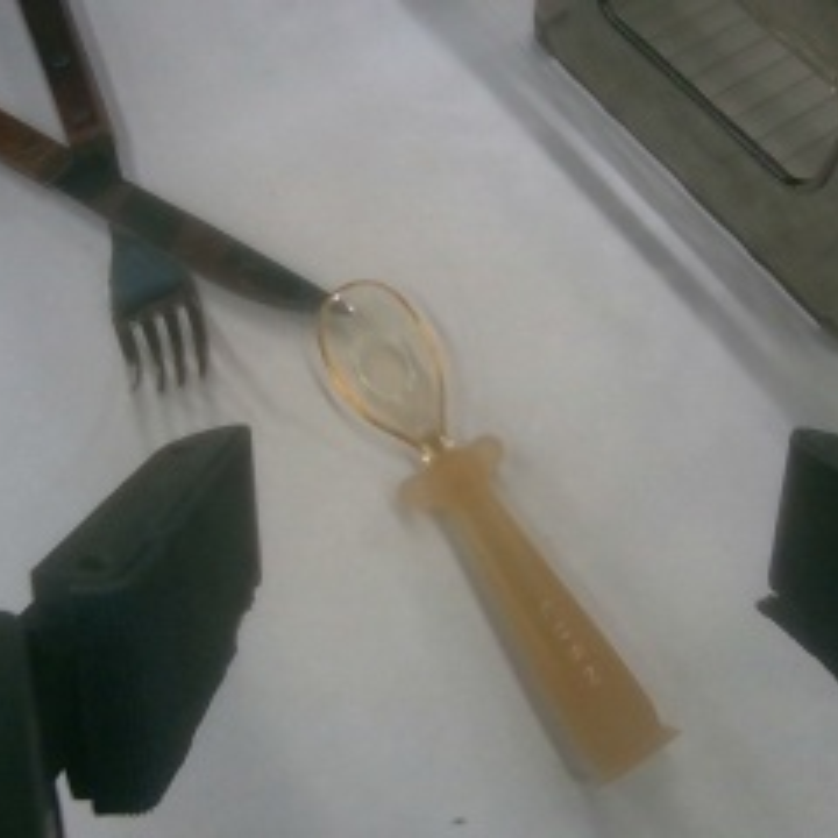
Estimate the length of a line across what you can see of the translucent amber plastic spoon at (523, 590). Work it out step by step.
Physical span ≈ 13.9 cm
Endpoints: (338, 290), (632, 765)
Span in the image = √((632 - 338)² + (765 - 290)²) = 559 px
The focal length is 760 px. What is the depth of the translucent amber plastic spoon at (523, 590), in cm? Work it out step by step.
Distance = focal length · physical span / span in the image = 760 · 13.9 / 559 = 18.9 cm
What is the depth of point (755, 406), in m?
0.193
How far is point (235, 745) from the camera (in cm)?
16.6
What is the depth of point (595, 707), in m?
0.162
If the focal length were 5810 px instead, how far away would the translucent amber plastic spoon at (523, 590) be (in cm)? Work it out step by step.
Distance = focal length · physical span / span in the image = 5810 · 13.9 / 559 = 144.5 cm
